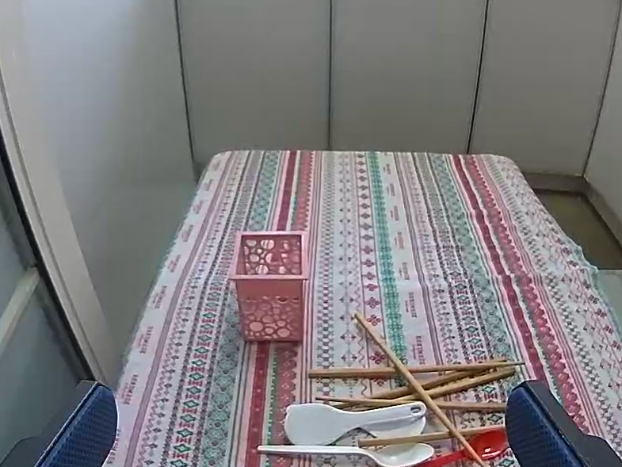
Compared with 40 millimeters, is the pink lattice holder at [260, 283] narrower?
Answer: No
To get the pink lattice holder at [260, 283] over to the red spoon at [489, 445], would it have to go right or left in the image?
Answer: Right
Imagine someone sliding the white spoon at [309, 423] over to the red spoon at [489, 445]. Right or left, in the image?
Answer: Right
